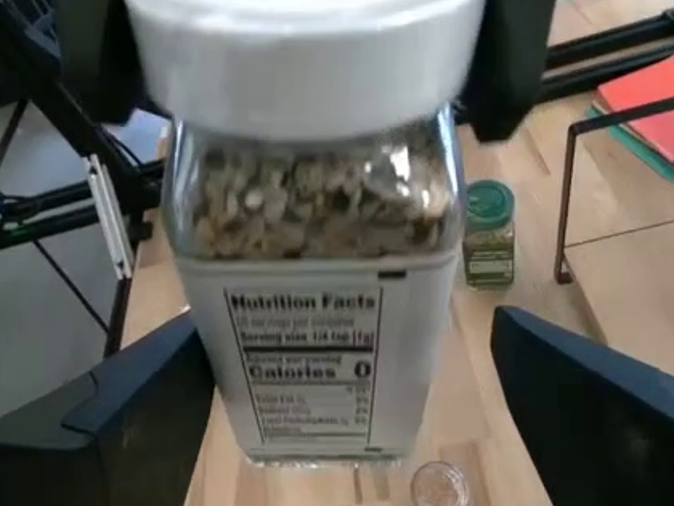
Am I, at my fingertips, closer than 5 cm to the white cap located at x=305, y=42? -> Nope.
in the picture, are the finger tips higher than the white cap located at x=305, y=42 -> Nope.
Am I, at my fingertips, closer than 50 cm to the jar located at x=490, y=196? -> Yep.
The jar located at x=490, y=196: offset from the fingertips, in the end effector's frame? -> Right by 13.3 cm, down by 5.9 cm and forward by 30.5 cm.
